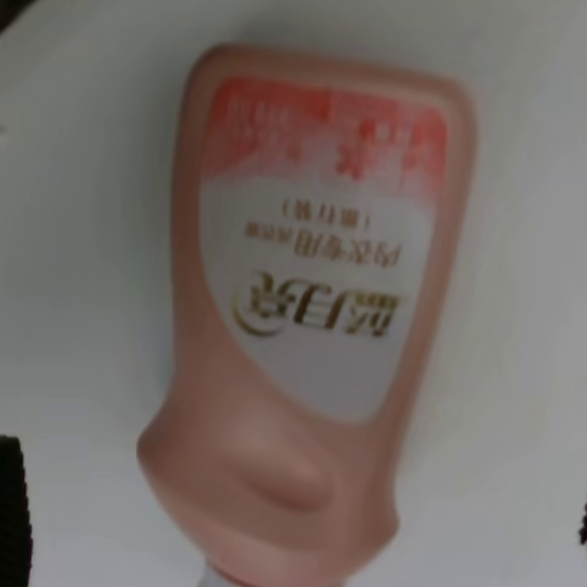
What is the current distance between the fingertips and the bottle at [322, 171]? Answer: About 4.9 centimeters from the bottle at [322, 171].
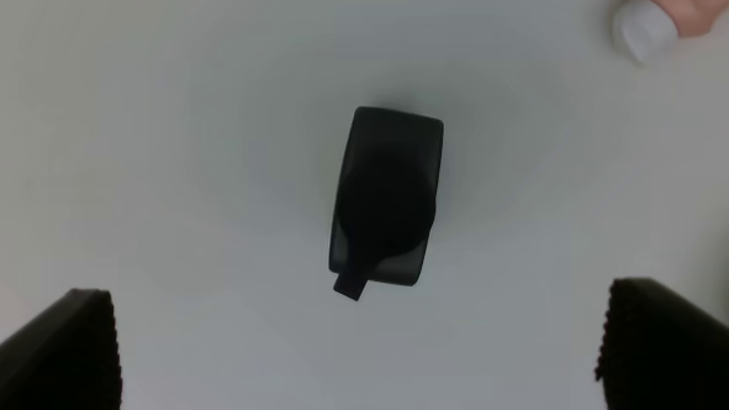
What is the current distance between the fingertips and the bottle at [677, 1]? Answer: About 27.9 centimeters from the bottle at [677, 1].
